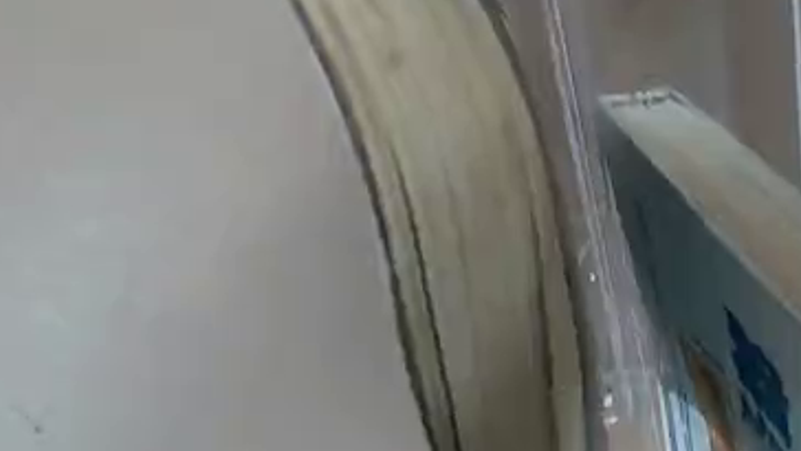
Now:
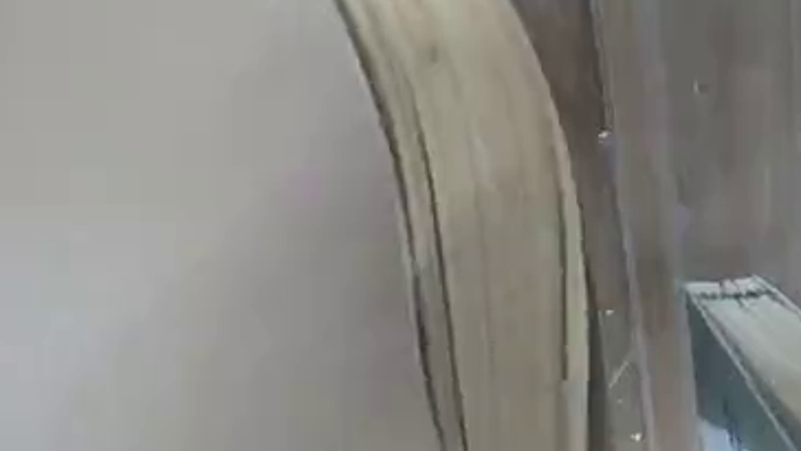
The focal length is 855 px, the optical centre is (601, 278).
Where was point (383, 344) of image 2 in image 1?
[347, 198]
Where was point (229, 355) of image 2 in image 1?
[205, 214]
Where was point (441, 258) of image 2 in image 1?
moved
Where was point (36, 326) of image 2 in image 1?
[24, 193]
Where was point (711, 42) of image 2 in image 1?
out of view
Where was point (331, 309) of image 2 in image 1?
[295, 165]
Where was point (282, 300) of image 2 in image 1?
[249, 158]
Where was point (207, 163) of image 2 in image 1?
[167, 26]
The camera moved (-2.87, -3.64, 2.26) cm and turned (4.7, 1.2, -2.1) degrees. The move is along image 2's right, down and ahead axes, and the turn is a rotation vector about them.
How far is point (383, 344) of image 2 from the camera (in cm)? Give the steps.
Same point in image 1: (347, 198)
Lens distortion: small
Without the rotation = (347, 198) rotated by (-4.7, -1.2, 2.1) degrees = (330, 258)
Disparity in y = 258 - 344 = -86 px
Pixels from centre = 258 - 278 = -20 px
Depth = (focal length * move down - pixels from centre * move ahead) / disparity = (855 * (-3.64) - (-20) * 2.26) / (-86) = (-3112.2 - (-45.2)) / (-86) = -3067 / (-86) = 35.7 cm
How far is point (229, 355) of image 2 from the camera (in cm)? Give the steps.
Same point in image 1: (205, 214)
Lens distortion: small
Without the rotation = (205, 214) rotated by (-4.7, -1.2, 2.1) degrees = (186, 269)
Disparity in y = 269 - 355 = -86 px
Pixels from centre = 269 - 278 = -9 px
Depth = (focal length * move down - pixels from centre * move ahead) / disparity = (855 * (-3.64) - (-9) * 2.26) / (-86) = (-3112.2 - (-20.34)) / (-86) = -3091.86 / (-86) = 36.0 cm
